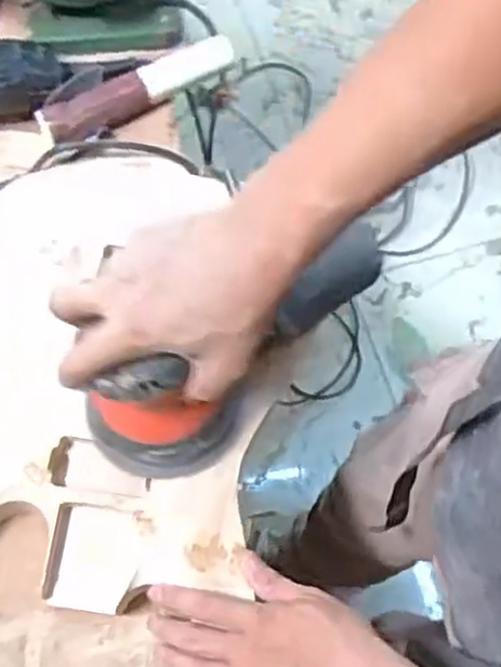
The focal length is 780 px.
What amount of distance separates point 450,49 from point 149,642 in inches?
17.82

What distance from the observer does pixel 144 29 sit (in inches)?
31.53

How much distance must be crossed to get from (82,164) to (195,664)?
45.0cm

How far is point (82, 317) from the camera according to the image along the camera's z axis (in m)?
0.480

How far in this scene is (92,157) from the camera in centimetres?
73.7

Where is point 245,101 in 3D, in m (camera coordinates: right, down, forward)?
(-0.014, -0.453, 1.650)

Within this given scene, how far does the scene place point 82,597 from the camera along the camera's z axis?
564 mm

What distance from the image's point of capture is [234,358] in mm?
464

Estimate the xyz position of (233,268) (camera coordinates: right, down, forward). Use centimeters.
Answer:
(-1.0, -3.4, 43.8)

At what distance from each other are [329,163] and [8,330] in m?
0.347

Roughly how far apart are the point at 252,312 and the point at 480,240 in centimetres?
120.4

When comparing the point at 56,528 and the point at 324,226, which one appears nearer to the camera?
the point at 324,226

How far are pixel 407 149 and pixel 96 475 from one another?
0.344 meters

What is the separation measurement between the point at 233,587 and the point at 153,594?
0.195ft

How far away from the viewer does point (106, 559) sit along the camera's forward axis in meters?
0.573

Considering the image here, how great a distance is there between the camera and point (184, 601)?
1.760 feet

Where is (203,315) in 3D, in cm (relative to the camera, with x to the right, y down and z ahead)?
(-2.7, -0.9, 44.6)

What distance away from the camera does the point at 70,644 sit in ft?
1.894

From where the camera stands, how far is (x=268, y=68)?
1.671m

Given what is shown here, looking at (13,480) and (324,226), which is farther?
(13,480)
